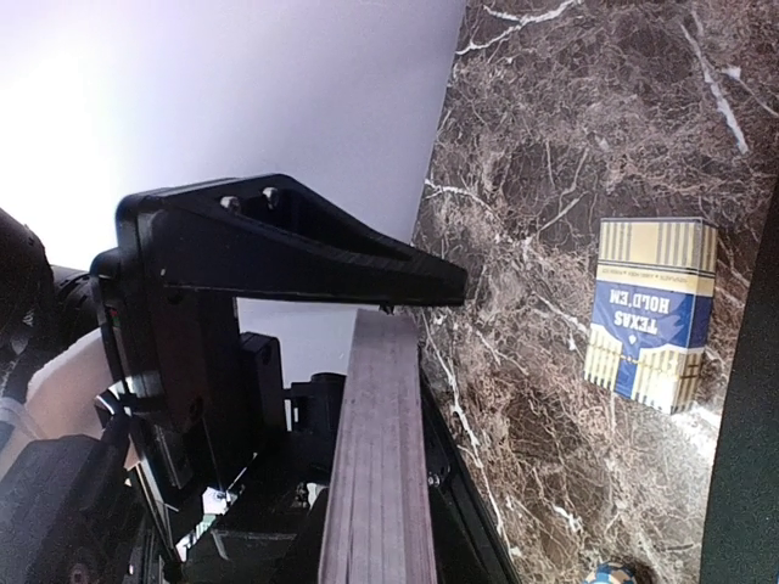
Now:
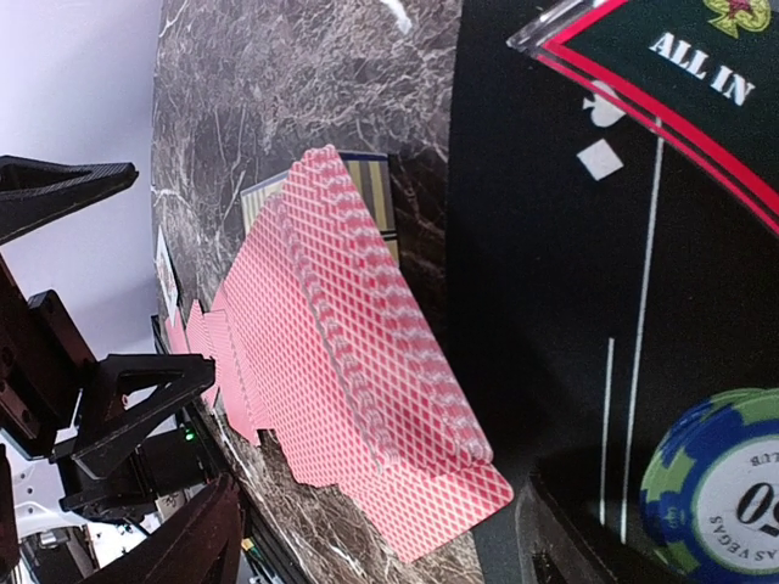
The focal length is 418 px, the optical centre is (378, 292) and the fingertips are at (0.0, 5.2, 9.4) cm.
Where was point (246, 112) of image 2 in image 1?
[588, 155]
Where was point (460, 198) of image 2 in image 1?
[763, 265]
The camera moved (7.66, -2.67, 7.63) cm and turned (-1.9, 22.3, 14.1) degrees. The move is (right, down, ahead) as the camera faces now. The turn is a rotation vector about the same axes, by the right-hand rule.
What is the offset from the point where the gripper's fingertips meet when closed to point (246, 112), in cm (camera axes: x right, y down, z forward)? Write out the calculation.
In image 1: (588, 155)
Lens distortion: too large to triangulate
Estimated depth ≈ 18.5 cm
Right of the camera ≈ -6.5 cm
Down from the camera ≈ -8.9 cm
From the fingertips = (right, down, depth) − fingertips = (-6.5, -8.9, 18.5) − (0.0, 5.2, 9.4) = (-6.5, -14.1, 9.1) cm
If I closed now, would that point be between the fingertips? no
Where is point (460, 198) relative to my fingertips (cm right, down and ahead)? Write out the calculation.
In image 1: (763, 265)
Lens distortion: too large to triangulate
Estimated depth ≈ 9.8 cm
Right of the camera = (x − centre x) × depth / focal length = (460 − 378) × 9.8 / 418 = 1.9 cm
Down from the camera = (y − centre y) × depth / focal length = (198 − 292) × 9.8 / 418 = -2.2 cm
From the fingertips = (right, down, depth) − fingertips = (1.9, -2.2, 9.8) − (0.0, 5.2, 9.4) = (1.9, -7.4, 0.4) cm
If I closed now, would that point be between the fingertips? no
